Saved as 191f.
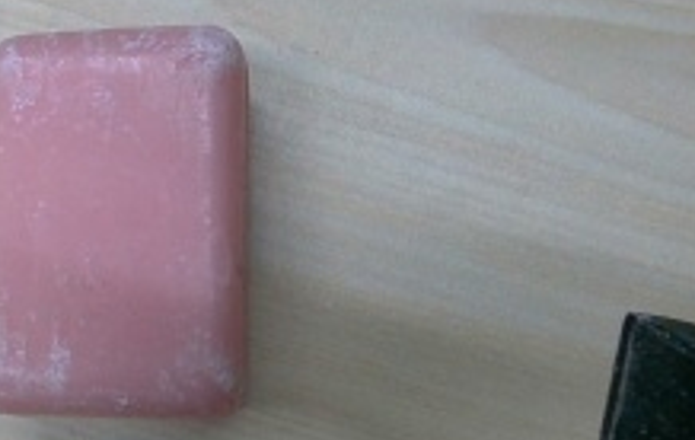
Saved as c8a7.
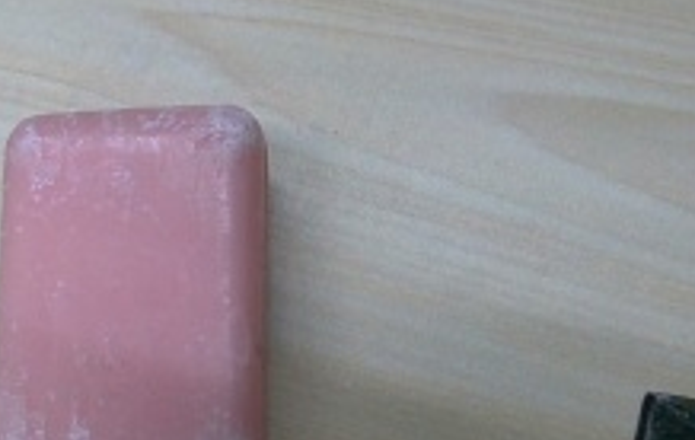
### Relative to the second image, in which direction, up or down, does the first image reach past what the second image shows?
down

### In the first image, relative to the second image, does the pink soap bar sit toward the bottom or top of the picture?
top

